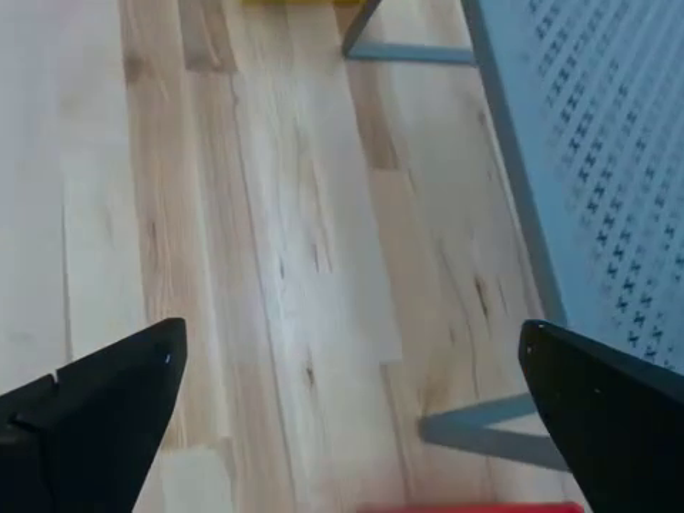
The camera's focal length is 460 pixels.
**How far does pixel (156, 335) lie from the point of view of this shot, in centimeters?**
9 centimeters

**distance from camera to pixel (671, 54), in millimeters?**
285 millimeters

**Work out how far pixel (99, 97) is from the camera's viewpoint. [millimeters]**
308 millimeters

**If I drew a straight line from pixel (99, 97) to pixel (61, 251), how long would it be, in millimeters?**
111 millimeters

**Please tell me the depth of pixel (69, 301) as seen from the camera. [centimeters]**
27 centimeters

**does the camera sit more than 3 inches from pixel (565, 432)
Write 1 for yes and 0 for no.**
1

